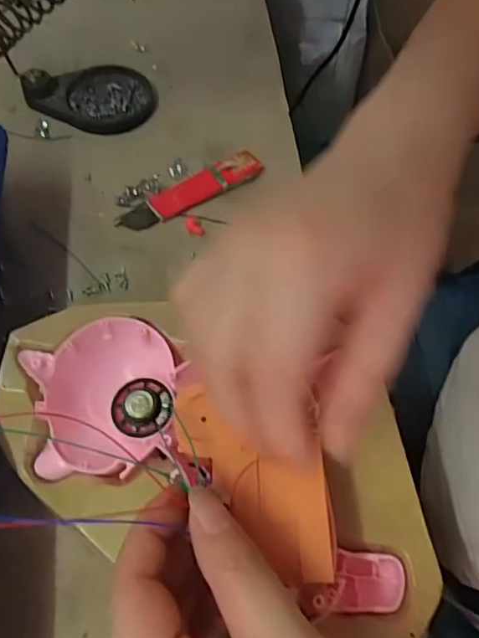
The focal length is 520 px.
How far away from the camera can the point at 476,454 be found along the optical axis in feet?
0.988

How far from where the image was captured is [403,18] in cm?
84.2

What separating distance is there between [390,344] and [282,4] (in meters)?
0.730

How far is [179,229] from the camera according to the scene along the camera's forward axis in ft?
1.109

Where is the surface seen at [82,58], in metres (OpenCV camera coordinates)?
(-0.128, -0.212, 0.415)

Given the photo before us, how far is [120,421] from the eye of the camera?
0.240m

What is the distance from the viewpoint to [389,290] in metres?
0.164

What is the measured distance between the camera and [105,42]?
0.403m

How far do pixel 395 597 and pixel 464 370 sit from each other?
0.552ft

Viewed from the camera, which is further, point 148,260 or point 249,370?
point 148,260

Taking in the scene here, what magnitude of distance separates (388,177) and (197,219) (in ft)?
0.619

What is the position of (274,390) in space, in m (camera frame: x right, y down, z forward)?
(0.010, 0.021, 0.155)

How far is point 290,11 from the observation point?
0.745 m

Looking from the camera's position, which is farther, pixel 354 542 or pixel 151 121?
pixel 151 121

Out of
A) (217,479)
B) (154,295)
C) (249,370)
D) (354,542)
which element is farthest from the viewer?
(154,295)

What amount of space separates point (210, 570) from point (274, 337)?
75 millimetres

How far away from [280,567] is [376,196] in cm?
13.4

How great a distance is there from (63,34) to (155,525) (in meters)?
0.379

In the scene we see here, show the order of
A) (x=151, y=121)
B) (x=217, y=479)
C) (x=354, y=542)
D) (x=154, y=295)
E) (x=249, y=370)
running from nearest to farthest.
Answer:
(x=249, y=370)
(x=217, y=479)
(x=354, y=542)
(x=154, y=295)
(x=151, y=121)

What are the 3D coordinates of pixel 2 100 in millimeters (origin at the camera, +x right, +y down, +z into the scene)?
(-179, -166, 387)

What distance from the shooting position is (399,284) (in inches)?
6.53

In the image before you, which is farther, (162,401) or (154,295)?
(154,295)

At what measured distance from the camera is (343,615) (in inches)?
8.44
